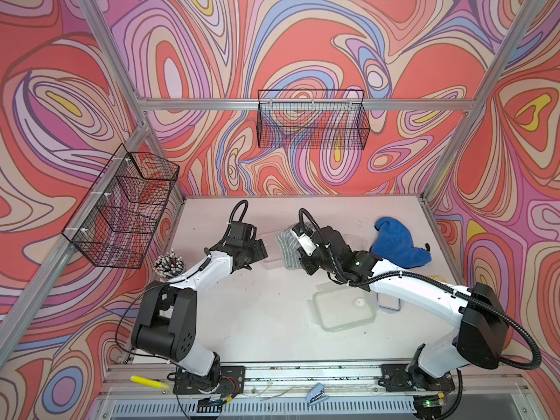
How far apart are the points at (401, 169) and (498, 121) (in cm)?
37.8
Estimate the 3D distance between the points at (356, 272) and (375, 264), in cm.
4.5
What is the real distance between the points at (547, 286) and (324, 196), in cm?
82.5
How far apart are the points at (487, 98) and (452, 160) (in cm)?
25.5
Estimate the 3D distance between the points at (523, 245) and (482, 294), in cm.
44.1
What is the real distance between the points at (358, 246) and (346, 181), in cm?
33.6
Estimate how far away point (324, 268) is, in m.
0.655
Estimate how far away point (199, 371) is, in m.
0.615
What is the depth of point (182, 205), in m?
1.233
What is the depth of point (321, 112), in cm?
95.8
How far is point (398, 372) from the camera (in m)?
0.753
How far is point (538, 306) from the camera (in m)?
0.696
